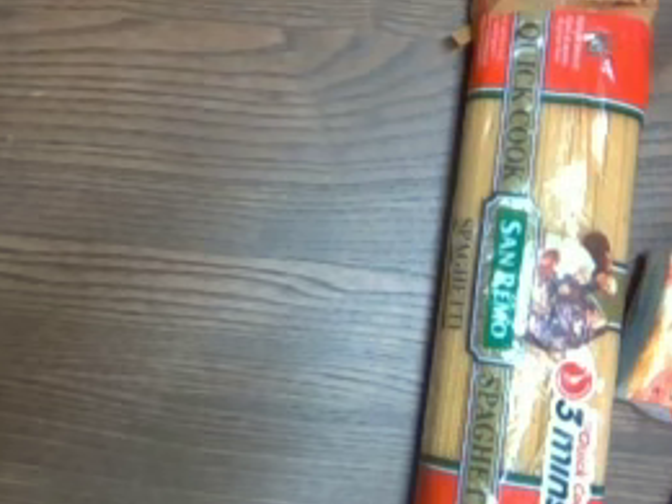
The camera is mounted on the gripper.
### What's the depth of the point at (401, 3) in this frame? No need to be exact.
45 centimetres

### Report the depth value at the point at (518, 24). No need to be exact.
43 centimetres

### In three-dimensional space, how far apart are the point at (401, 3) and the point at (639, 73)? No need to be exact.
12 centimetres

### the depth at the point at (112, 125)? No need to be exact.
43 centimetres

